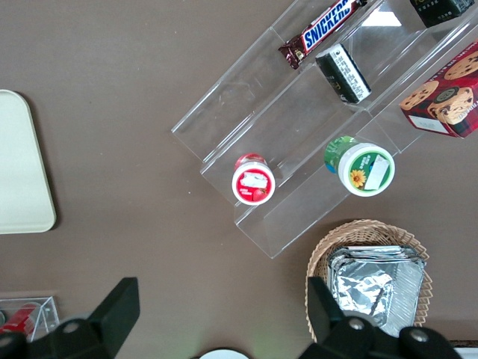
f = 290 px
> How far to the left or right of where the gripper is pointing is the cookie box near [442, 106]? [millimetres] Use a full sentence.
Taken left-right from the claw, the cookie box near [442, 106] is located 209mm to the right.
> wrist cam says up or down from the tool axis for the cookie box near [442, 106]? Use a full sentence.
From the wrist cam's viewpoint, getting the tool on the cookie box near [442, 106] means going up.
> Would moving the gripper 190mm in its pointing direction leave it still before the cookie box near [442, 106]? (yes/no)
No
